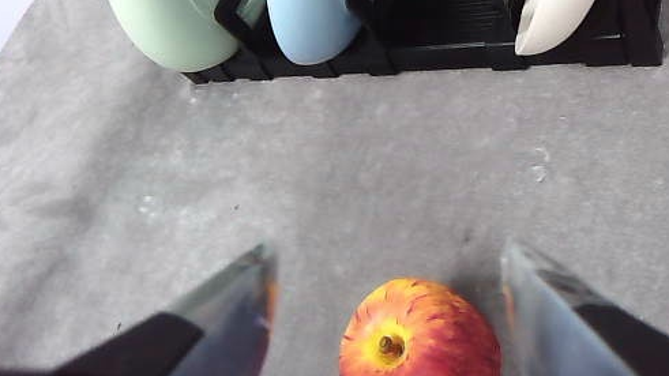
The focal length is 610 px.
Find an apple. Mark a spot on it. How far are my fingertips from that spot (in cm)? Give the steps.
Where the fingertips would meet: pixel (393, 255), depth ≈ 13.4 cm
Apple: pixel (420, 353), depth ≈ 26.2 cm
Forward = object depth − fingertip depth = 26.2 − 13.4 = 12.8 cm
Right of the fingertips ≈ 1.1 cm
Down from the fingertips ≈ 6.6 cm
Straight-line distance = √(forward² + right² + down²) = √(12.8² + 1.1² + 6.6²) = 14.4 cm
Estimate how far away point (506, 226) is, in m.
0.343
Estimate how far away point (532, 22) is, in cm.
30.2
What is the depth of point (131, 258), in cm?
48.3
